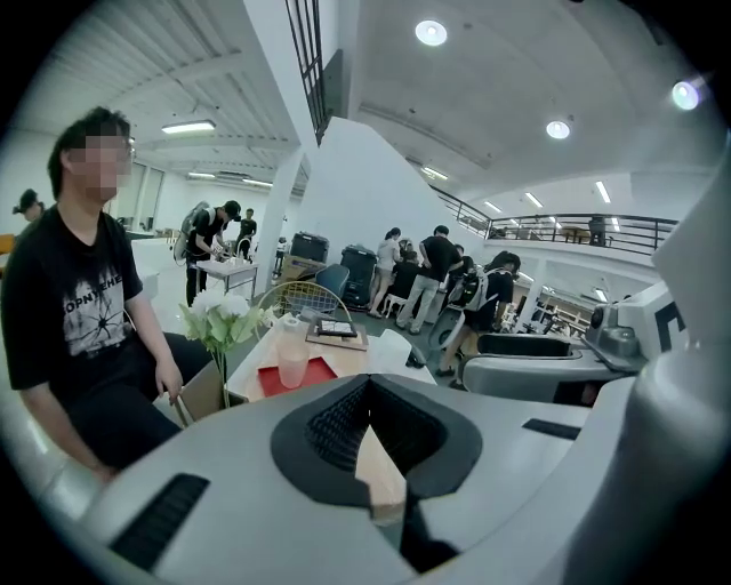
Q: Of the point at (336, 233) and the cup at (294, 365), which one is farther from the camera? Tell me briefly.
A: The point at (336, 233), I'd say.
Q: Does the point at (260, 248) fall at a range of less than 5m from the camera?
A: Yes
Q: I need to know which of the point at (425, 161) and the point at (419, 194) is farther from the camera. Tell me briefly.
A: The point at (425, 161).
